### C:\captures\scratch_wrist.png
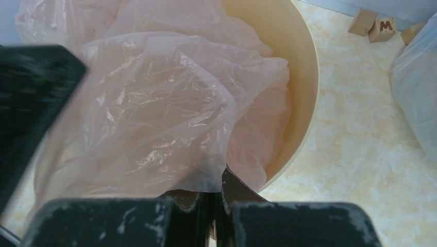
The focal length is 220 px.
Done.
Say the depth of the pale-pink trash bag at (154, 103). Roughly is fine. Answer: 15 centimetres.
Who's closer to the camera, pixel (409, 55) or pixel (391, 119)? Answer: Pixel (409, 55).
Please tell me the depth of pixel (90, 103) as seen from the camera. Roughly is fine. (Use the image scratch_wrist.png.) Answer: 15 centimetres.
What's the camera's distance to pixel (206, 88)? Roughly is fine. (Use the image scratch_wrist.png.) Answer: 15 centimetres.
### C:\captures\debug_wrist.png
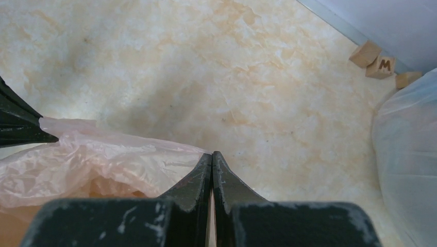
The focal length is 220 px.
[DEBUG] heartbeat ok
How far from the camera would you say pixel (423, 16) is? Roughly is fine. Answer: 32 centimetres.
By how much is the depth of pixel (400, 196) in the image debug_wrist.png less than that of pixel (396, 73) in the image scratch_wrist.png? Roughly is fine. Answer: 9 centimetres.
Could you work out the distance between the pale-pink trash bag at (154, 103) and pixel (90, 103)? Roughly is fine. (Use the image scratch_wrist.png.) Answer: 4 centimetres.
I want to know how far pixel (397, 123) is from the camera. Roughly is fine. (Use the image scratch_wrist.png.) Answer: 38 centimetres.
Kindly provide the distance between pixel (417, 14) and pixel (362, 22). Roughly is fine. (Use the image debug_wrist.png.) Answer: 8 centimetres.
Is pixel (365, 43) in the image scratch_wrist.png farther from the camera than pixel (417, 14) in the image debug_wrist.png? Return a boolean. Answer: True
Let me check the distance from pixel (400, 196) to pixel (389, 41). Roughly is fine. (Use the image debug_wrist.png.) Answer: 28 centimetres.
